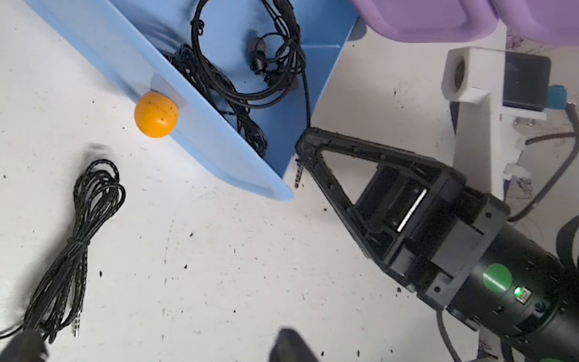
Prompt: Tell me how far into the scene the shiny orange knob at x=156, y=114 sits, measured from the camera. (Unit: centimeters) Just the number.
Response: 23.8

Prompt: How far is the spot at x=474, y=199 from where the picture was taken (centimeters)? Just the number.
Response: 30.4

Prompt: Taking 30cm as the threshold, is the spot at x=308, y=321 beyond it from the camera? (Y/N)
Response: Y

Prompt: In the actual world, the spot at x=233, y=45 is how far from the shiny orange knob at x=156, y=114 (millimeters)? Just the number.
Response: 102

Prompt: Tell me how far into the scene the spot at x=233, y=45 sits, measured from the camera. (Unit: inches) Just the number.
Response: 12.6

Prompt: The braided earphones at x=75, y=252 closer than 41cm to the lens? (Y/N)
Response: Y

